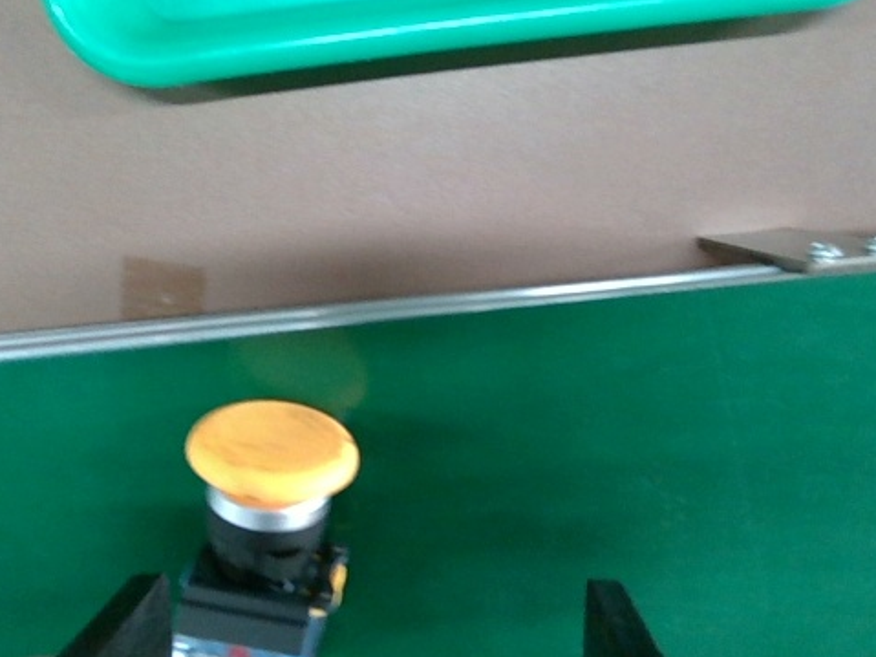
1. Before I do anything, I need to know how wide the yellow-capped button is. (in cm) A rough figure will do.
4 cm
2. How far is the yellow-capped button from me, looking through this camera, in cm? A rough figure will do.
17 cm
